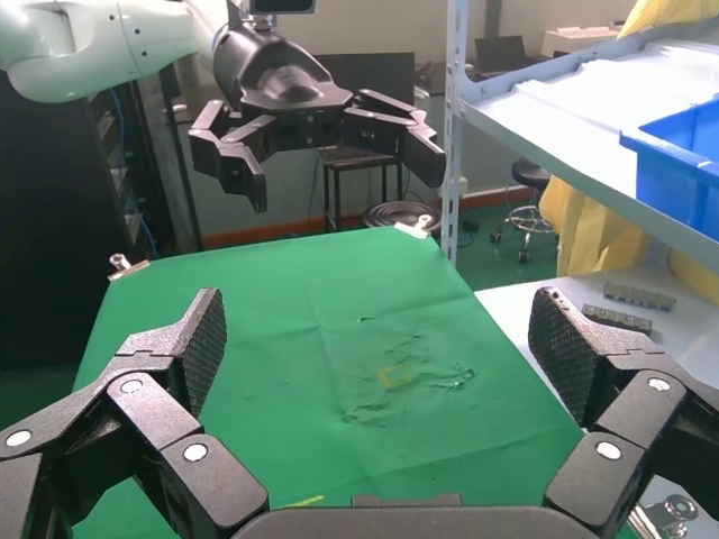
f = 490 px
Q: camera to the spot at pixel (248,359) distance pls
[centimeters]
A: Depth: 66.6cm.
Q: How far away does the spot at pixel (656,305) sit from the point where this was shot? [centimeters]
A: About 88.6cm.
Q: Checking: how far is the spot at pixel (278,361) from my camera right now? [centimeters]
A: About 66.4cm from the camera.
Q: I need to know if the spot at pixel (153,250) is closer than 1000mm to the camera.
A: No.
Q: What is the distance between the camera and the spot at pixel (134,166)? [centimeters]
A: 215.4cm.
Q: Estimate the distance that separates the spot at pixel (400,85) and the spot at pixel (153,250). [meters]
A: About 1.419m.
